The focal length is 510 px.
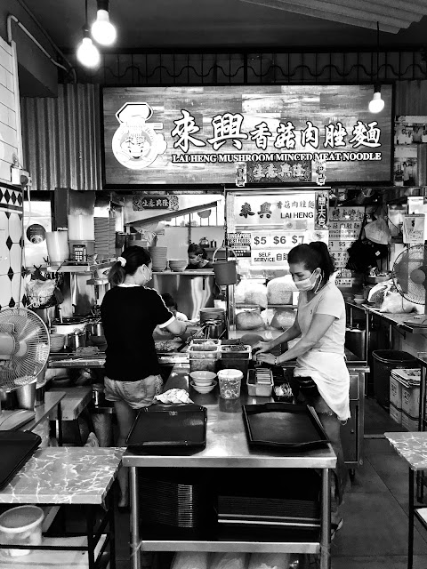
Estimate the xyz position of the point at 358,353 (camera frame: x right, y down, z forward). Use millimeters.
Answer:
(1238, 587, 4375)

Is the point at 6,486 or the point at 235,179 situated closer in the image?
the point at 6,486

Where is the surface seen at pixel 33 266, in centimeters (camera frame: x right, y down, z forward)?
(-160, -16, 457)

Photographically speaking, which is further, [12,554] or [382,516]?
[382,516]

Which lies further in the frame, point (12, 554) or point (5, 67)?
point (5, 67)

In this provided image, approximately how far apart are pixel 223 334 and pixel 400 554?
81.7 inches

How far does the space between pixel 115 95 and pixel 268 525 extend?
4155 mm

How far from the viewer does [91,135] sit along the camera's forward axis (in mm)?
5078

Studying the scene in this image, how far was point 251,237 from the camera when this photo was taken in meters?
4.66

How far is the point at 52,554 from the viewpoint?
217 cm

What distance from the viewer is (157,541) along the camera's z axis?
2.30 metres

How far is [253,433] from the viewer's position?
2.35 meters

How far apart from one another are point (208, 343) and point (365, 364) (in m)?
1.45

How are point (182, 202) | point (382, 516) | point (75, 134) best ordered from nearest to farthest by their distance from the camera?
point (382, 516), point (75, 134), point (182, 202)

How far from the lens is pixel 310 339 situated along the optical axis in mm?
3197

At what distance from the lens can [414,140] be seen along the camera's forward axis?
5.43 metres

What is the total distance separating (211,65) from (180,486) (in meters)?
4.79

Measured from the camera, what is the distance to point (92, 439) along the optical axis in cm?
410

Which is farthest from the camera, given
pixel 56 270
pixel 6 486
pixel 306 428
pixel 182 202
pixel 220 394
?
pixel 182 202

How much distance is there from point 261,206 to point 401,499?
2641 mm

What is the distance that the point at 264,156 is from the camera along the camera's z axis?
5.02 meters

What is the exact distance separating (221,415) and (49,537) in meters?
0.98

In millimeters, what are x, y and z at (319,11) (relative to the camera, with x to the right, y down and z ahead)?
(882, -2271, 4266)
